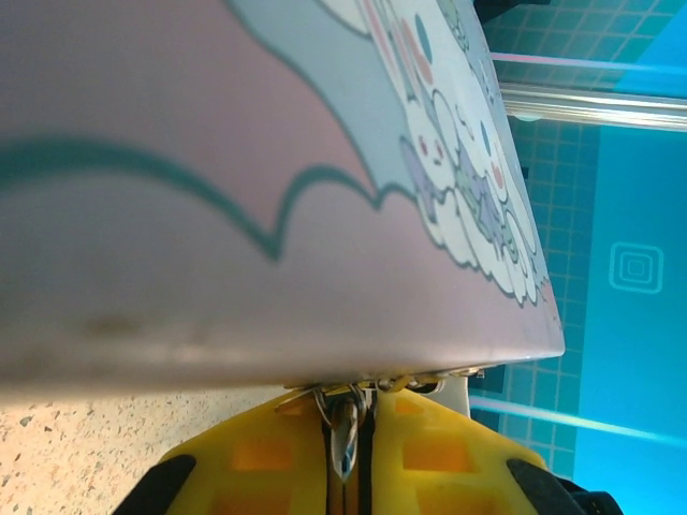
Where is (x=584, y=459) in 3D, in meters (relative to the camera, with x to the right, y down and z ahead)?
(0.350, 0.295, 0.600)

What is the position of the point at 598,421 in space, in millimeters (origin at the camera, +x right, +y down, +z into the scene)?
(375, 241, 608)

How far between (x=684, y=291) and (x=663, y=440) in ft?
0.726

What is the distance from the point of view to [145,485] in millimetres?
56

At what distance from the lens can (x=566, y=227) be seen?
0.669 m

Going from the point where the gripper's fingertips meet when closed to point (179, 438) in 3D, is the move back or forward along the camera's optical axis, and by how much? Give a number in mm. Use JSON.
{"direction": "forward", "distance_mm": 156}

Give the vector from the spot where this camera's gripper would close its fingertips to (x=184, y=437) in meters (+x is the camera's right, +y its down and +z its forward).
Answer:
(-0.099, 0.077, 0.162)

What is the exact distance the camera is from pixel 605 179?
26.55 inches

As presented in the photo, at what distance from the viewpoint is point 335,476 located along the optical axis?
64 millimetres

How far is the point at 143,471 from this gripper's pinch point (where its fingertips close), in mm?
178

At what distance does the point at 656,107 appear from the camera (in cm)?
65.6

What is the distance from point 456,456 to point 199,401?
240mm

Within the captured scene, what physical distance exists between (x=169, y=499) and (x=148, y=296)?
1.35 inches

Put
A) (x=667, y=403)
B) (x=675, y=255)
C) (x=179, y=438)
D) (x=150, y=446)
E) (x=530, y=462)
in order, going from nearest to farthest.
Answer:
(x=530, y=462) → (x=150, y=446) → (x=179, y=438) → (x=667, y=403) → (x=675, y=255)

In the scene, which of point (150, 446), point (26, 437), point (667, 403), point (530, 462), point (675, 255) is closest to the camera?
point (530, 462)

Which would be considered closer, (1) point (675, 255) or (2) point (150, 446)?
(2) point (150, 446)

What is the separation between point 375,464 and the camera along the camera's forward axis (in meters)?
0.061

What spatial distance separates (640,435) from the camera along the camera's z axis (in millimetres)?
597

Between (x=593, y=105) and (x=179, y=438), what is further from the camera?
(x=593, y=105)

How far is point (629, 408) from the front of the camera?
0.606 metres

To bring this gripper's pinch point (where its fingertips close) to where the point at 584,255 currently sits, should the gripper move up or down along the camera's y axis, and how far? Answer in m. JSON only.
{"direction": "up", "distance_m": 0.036}

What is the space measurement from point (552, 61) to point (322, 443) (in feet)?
2.368

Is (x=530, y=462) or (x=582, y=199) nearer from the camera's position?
(x=530, y=462)

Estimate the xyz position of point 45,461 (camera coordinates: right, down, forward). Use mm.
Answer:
(-108, 74, 150)

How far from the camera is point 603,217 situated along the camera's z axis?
664 mm

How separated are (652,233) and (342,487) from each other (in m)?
0.765

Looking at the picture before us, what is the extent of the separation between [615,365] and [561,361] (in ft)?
0.250
